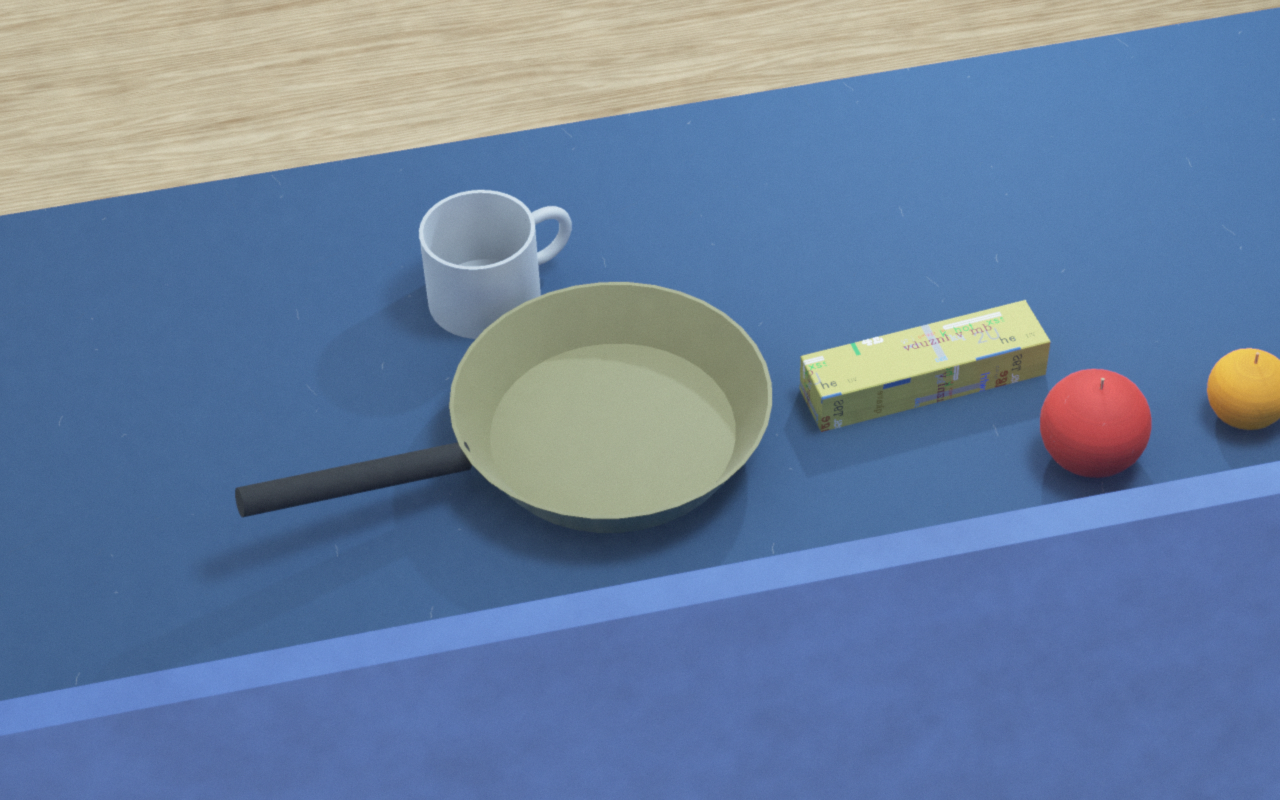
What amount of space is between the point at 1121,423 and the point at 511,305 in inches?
18.86

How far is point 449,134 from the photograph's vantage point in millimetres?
3077

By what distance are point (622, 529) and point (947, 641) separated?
0.538 meters

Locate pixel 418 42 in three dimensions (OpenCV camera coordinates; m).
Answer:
(-0.300, -0.484, 3.208)

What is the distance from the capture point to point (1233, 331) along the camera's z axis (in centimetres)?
184.9

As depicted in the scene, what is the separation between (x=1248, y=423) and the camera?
5.750 ft

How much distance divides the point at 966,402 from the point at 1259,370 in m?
0.217

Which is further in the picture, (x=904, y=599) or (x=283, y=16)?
(x=283, y=16)

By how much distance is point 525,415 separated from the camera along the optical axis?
5.921ft

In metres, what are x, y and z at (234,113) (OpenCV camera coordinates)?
(-0.533, -0.377, 3.118)

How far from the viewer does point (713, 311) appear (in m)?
1.818

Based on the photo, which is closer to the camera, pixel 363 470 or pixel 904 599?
pixel 904 599

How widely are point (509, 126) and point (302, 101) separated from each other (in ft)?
0.927

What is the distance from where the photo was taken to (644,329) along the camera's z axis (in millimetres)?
1848

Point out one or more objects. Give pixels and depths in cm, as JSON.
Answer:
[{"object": "pan", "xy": [584, 412], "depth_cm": 180.5}]

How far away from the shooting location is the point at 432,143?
120.70 inches

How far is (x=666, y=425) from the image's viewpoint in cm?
179.4
